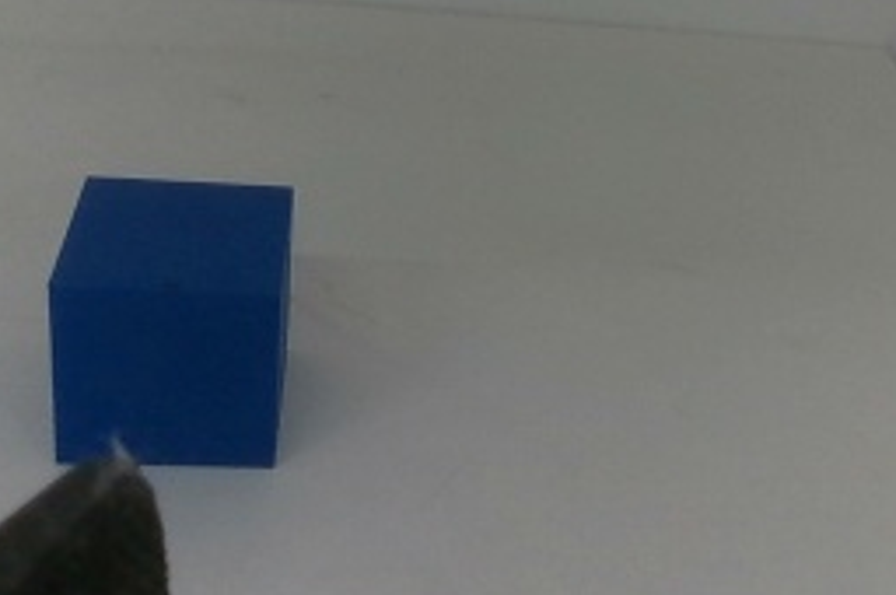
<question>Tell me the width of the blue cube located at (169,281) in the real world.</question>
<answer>roughly 5.4 centimetres</answer>
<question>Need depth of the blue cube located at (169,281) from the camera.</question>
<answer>It's 36.4 centimetres away.</answer>
